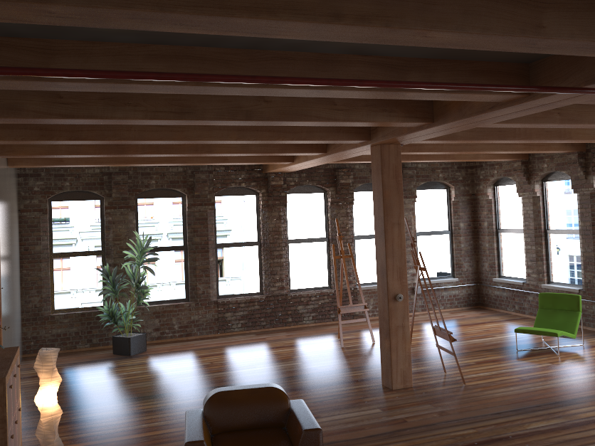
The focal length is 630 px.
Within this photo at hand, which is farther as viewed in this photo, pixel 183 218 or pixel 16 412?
pixel 183 218

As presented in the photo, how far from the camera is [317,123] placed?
6.16 metres

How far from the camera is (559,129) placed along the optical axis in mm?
8863

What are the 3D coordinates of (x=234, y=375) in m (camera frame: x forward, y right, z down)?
(9.03, -0.89, 2.16)

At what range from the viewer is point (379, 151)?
7.94m

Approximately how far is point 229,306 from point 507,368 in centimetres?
544

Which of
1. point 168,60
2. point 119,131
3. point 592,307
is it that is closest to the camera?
point 168,60

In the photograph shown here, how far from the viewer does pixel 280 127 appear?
746 centimetres

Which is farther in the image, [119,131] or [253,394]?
[119,131]

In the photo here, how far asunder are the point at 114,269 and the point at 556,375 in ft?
22.9

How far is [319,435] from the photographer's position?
4.99 metres

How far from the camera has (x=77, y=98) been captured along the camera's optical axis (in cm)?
531

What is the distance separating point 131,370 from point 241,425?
185 inches

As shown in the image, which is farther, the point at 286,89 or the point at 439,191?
the point at 439,191

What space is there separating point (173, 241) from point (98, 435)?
5.58 metres

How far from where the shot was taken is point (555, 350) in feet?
31.8

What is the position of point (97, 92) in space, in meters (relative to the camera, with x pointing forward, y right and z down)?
(5.36, -1.72, -1.12)

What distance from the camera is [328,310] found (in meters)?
12.9

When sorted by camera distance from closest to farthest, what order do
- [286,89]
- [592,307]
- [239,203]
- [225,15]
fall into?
[225,15] < [286,89] < [592,307] < [239,203]

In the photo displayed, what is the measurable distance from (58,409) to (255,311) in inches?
259

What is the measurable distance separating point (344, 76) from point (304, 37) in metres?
1.45

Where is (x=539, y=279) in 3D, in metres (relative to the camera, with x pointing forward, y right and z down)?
(12.29, 4.71, 1.10)

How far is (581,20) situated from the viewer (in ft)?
11.2
